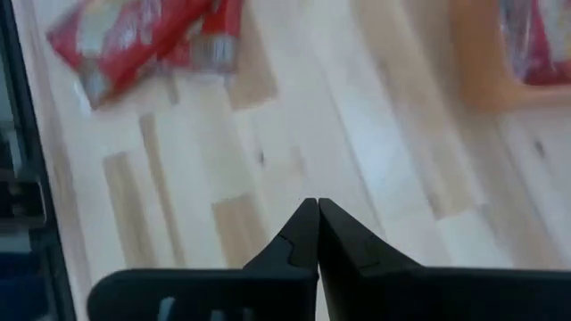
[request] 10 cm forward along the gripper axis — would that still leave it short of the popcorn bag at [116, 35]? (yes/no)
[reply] Yes.
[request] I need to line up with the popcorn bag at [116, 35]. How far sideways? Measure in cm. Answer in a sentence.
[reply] Centering the tool tip on the popcorn bag at [116, 35] calls for a sideways translation of 17.4 cm to the left.
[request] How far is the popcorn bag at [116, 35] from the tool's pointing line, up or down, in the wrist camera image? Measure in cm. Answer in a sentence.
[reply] In the end effector frame, the vertical misalignment between the approach axis and the popcorn bag at [116, 35] is 7.3 cm up.
